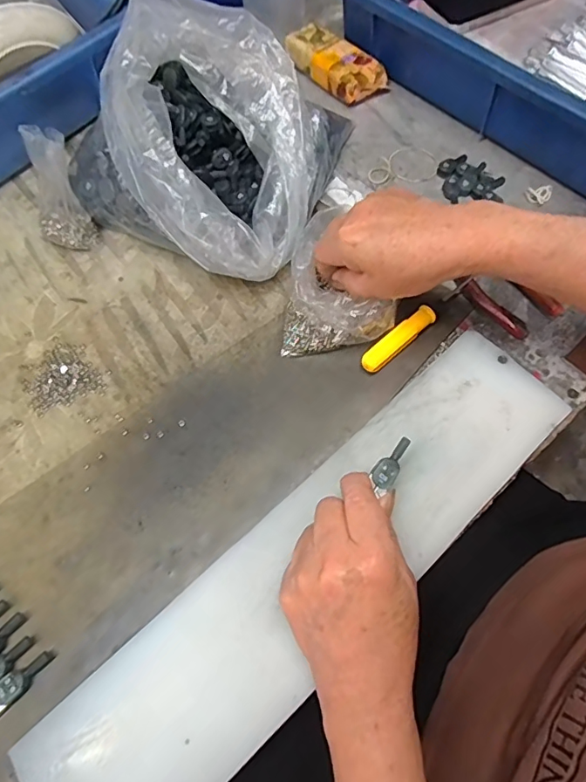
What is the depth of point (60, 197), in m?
0.394
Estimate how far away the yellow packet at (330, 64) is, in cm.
51.3
